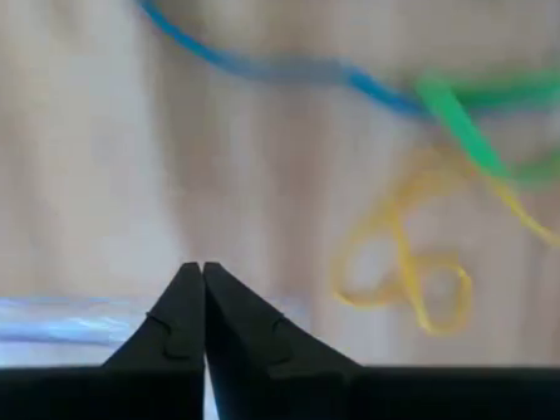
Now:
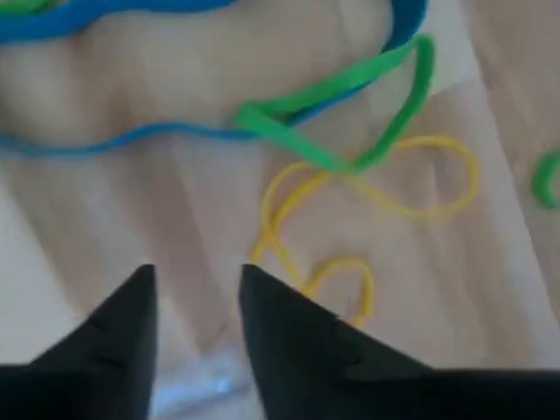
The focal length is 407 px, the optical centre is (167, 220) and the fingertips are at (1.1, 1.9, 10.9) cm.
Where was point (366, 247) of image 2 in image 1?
[477, 256]
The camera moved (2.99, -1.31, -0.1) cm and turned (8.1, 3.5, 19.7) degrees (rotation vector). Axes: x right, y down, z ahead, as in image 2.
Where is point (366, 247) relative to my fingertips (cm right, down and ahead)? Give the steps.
Match in image 1: (477, 256)
Lens distortion: small
With the camera's turn undone = (477, 256) rotated by (-8.1, -3.5, -19.7) degrees = (445, 212)
Parallax in x = 445 − 366 = 79 px
Pixels from centre = 445 − 167 = 278 px
Depth = (focal length × move right − pixels from centre × move ahead) ÷ parallax = (407 × 2.99 − 278 × (-0.1)) ÷ 79 = (1216.93 − (-27.8)) ÷ 79 = 1244.73 ÷ 79 = 15.8 cm
Right of the camera = (x − centre x) × depth ÷ focal length = (366 − 167) × 15.8 ÷ 407 = 7.7 cm
Down from the camera = (y − centre y) × depth ÷ focal length = (247 − 220) × 15.8 ÷ 407 = 1.0 cm
From the fingertips = (right, down, depth) − fingertips = (7.7, 1.0, 15.8) − (1.1, 1.9, 10.9) = (6.6, -0.9, 4.9) cm
Would closing now pinch that exact spot? no
